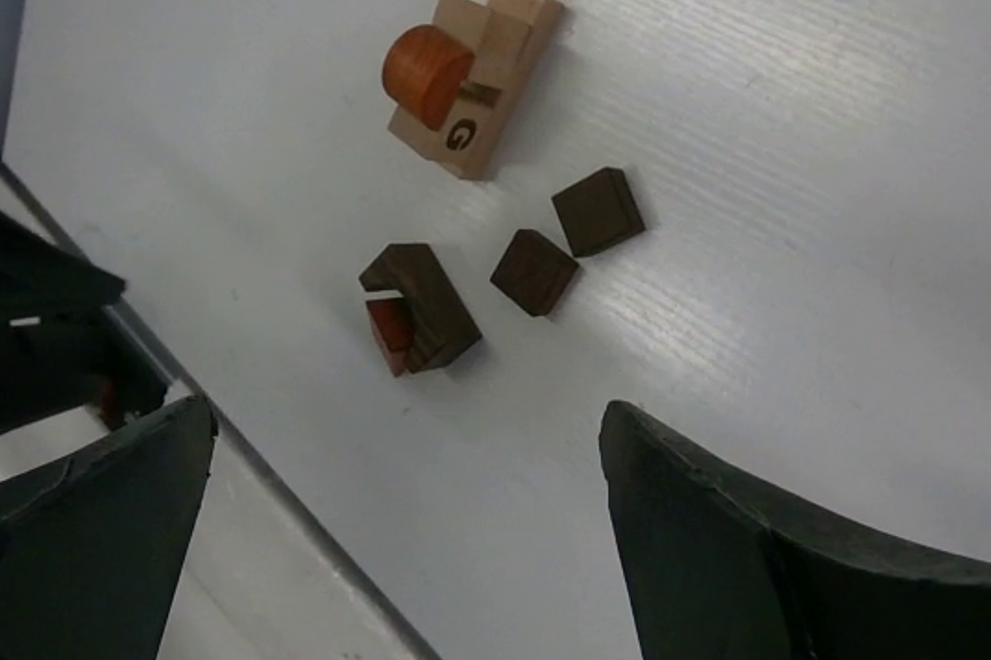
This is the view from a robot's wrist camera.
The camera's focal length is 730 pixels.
How far away is the dark brown wooden cube seen at [598, 209] from the hand's fingertips? No need to be exact. Reply in plain English. Answer: Looks like 19 centimetres.
Check the distance from my fingertips to the rounded reddish-brown wooden block seen at [426, 67]. No need to be exact. Reply in plain English. Answer: Roughly 19 centimetres.
